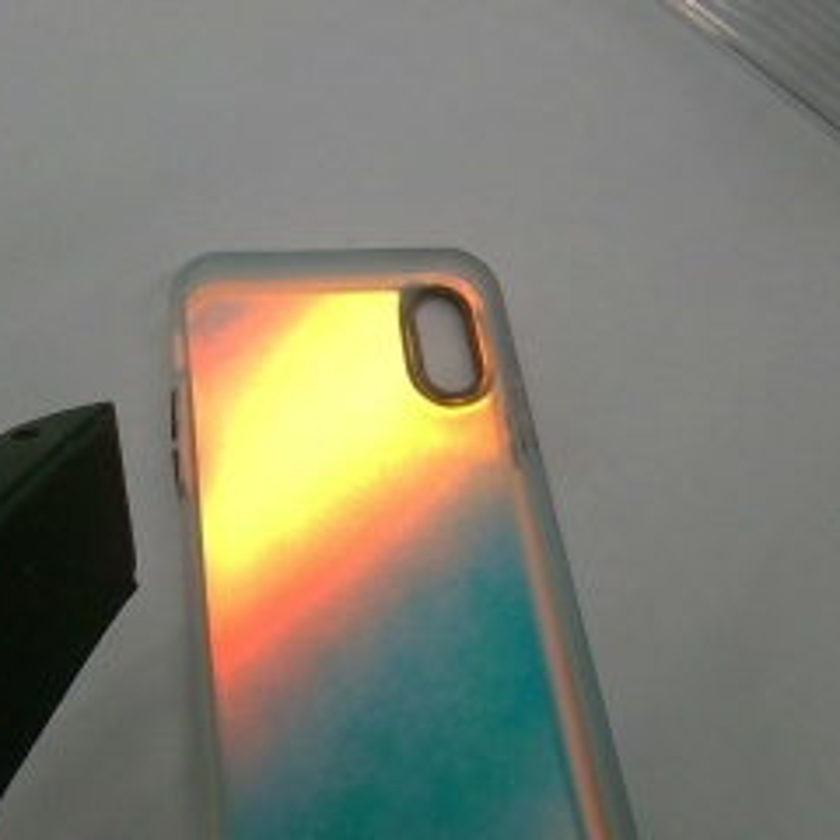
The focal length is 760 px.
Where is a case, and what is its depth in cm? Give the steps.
Pixel: (376, 579)
Edges: (187, 559), (557, 538)
Apparent span = √((557 - 187)² + (559 - 538)²) = 371 px
True span ≈ 7.8 cm
Distance = focal length · true span / apparent span = 760 · 7.8 / 371 = 16.0 cm
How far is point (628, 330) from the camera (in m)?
0.196
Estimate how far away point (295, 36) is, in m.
0.214
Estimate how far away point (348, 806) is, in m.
0.135
